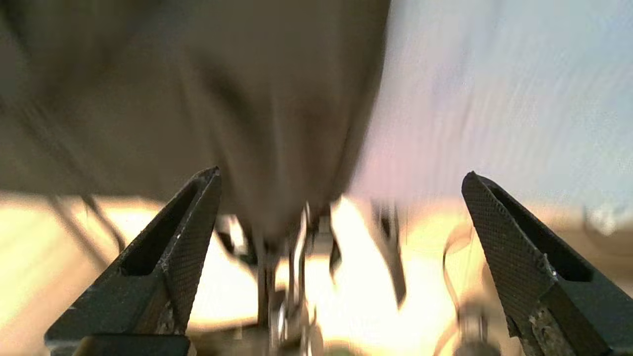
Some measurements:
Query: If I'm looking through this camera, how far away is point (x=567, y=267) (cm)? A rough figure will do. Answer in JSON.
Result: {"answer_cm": 7}
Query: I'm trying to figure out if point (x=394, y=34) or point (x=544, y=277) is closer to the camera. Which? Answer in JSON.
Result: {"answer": "point (x=544, y=277)"}
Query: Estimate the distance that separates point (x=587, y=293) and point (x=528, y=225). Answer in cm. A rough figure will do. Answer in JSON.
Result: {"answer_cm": 2}
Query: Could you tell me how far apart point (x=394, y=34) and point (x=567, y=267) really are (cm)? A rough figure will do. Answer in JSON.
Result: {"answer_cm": 13}
